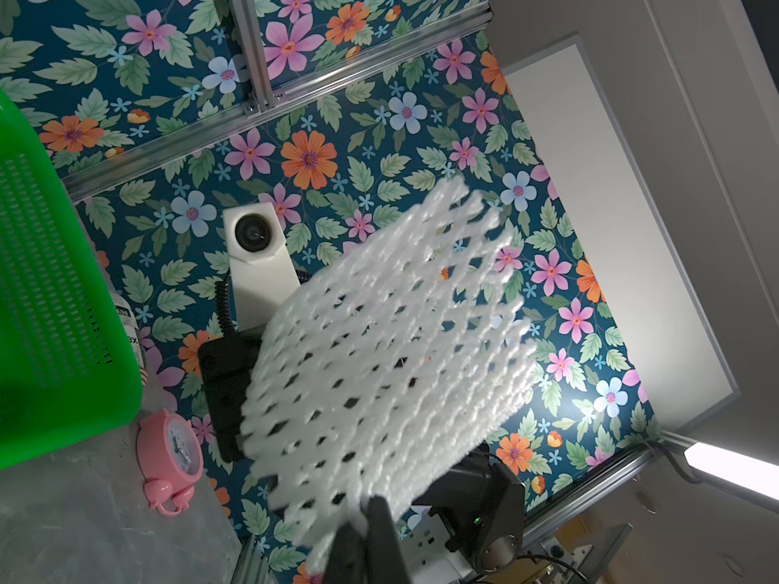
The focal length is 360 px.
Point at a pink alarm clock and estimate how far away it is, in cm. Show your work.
Location: (171, 455)
Edge pixels: (140, 468), (202, 456)
Span in the image = √((202 − 140)² + (468 − 456)²) = 63 px
True span ≈ 9.9 cm
Depth = focal length × true span ÷ span in the image = 360 × 9.9 ÷ 63 = 56.6 cm
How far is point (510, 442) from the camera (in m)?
0.834
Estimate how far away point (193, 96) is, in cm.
63.1
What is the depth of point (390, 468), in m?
0.100
